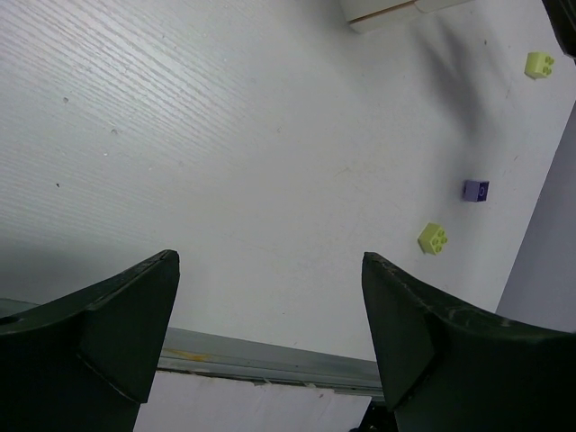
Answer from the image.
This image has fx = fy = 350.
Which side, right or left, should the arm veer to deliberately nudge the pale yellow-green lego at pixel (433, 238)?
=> Right
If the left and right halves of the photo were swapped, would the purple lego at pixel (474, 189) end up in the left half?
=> Yes
